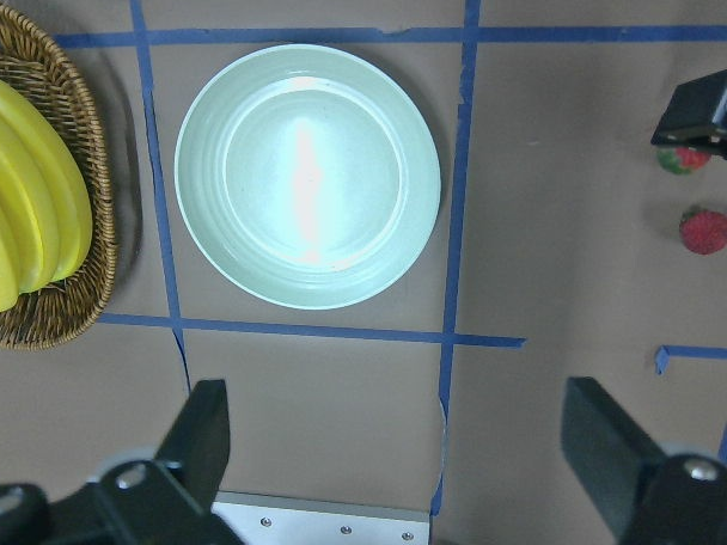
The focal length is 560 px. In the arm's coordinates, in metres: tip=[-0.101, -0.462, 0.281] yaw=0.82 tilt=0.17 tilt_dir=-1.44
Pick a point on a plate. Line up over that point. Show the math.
Plate: pixel (309, 169)
Spot straight below the gripper: (416, 188)
Error right in the picture ≈ -0.080 m
Error up in the picture ≈ 0.013 m
Picture right, in the arm's axes = (cos(yaw), sin(yaw)) = (cos(0.82), sin(0.82)) = (0.682, 0.731)
Picture up, in the arm's axes = (-sin(yaw), cos(yaw)) = (-0.731, 0.682)
Move = error right × picture right + error up × picture up = -0.080 × (0.682, 0.731) + 0.013 × (-0.731, 0.682) = (-0.064, -0.050) m
New position = tip + move = (-0.101, -0.462) + (-0.064, -0.050) = (-0.165, -0.512) m
Length of the move = √((-0.064)² + (-0.050)²) = 0.081 m
Lined up before the move (within 0.02 m)? 0.081 ≥ 0.02, so no
